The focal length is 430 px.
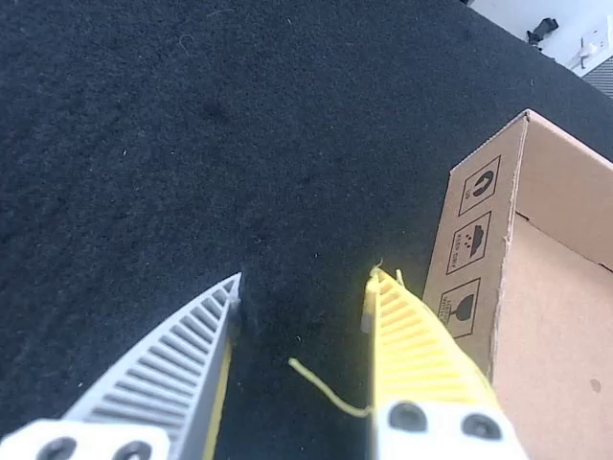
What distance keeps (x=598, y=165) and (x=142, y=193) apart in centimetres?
19.0

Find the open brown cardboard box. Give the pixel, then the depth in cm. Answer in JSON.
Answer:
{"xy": [474, 249], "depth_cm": 16.2}

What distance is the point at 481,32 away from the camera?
30.2 cm

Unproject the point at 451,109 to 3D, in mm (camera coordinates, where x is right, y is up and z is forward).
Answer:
(92, 67, 257)

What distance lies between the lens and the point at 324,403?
163mm

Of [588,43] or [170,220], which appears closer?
[170,220]

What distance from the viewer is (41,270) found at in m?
0.149

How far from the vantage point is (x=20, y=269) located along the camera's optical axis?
14.7 centimetres

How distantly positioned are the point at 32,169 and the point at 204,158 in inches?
2.53

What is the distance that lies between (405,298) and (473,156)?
121 mm

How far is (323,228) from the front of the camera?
0.636ft

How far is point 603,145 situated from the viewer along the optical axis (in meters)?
0.295

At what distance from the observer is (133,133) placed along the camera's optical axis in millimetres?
181

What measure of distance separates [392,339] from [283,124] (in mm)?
131

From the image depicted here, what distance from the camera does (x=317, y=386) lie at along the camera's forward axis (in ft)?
0.540

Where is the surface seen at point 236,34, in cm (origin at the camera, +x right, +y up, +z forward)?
(-3.0, 9.7, 22.4)

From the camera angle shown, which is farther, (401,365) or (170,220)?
(170,220)

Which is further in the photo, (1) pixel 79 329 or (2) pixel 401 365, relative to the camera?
(1) pixel 79 329
